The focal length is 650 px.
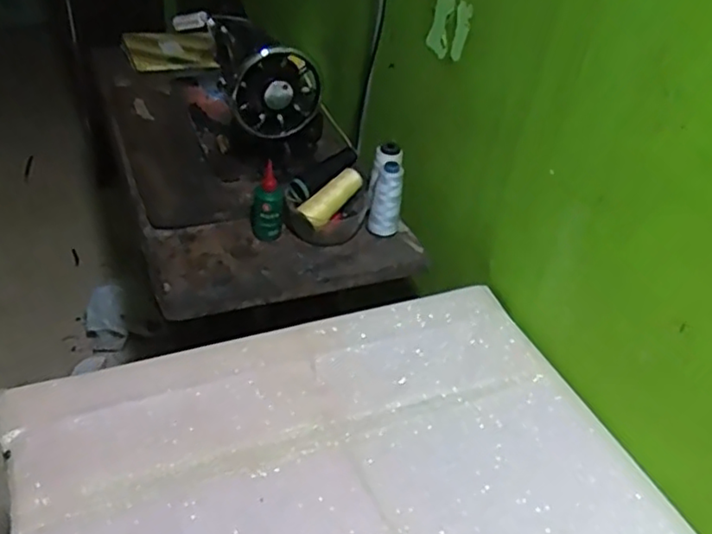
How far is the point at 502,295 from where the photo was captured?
2.822 feet

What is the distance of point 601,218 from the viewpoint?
69.7 centimetres

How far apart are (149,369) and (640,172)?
550 mm

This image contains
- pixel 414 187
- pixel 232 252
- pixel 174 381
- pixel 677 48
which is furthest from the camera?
pixel 414 187

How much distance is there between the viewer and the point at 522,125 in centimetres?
77.4

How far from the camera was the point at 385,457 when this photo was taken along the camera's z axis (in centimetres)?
67.7

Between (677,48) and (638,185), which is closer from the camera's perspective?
(677,48)

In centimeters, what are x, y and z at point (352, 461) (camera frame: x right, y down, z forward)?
(-0.3, 20.0, 66.9)

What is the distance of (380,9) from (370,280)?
0.40m

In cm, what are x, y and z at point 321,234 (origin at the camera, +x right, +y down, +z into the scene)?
(-4.8, -4.5, 89.4)

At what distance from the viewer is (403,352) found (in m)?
0.77

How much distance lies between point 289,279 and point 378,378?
204mm

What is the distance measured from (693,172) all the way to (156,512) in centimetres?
57.5

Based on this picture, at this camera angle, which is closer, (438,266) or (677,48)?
(677,48)

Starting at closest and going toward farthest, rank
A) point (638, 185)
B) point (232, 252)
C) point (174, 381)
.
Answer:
1. point (638, 185)
2. point (174, 381)
3. point (232, 252)

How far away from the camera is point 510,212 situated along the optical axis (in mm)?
823

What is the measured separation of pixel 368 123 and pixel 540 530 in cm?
68.8

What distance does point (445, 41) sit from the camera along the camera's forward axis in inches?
34.13

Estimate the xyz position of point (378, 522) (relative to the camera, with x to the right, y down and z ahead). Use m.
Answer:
(0.021, 0.242, 0.617)

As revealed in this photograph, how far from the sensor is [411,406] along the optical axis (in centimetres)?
72.8

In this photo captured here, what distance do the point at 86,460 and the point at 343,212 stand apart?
476 mm

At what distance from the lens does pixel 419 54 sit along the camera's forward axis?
953 millimetres

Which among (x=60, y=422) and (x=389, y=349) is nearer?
(x=60, y=422)
